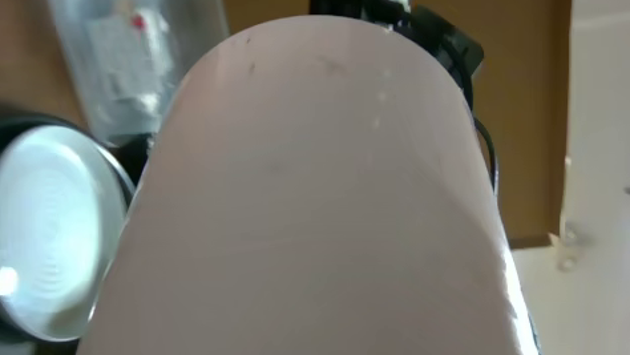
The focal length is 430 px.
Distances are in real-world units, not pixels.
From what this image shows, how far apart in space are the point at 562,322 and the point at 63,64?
3.614 m

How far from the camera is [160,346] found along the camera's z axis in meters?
0.059

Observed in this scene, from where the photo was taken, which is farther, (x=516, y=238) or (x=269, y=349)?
(x=516, y=238)

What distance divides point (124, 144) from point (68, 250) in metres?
0.160

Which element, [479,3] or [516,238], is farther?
[516,238]

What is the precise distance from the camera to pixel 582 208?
293.8 cm

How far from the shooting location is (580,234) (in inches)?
117.59

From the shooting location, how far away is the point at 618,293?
121.35 inches

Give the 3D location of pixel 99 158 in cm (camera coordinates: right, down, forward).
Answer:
(-22.2, -1.9, 44.1)

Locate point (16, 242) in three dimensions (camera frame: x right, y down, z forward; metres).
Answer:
(-0.237, 0.052, 0.338)

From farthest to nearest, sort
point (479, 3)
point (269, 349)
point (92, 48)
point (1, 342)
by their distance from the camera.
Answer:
point (479, 3) → point (92, 48) → point (1, 342) → point (269, 349)

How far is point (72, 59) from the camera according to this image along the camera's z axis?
0.445 m

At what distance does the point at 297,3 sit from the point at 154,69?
507 mm

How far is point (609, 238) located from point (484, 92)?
2.694 meters

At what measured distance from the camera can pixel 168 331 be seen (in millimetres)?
60

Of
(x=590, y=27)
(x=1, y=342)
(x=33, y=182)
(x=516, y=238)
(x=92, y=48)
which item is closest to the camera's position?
(x=1, y=342)

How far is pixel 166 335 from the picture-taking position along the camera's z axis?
0.196 feet

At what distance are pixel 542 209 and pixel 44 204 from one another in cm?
104.4

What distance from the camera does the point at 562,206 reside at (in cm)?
105.1

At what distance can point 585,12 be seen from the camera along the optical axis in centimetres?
259.5

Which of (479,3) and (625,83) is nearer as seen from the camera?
(479,3)

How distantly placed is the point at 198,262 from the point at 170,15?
75.5 centimetres

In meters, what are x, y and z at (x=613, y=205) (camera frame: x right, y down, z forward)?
(2.027, 0.189, 2.919)
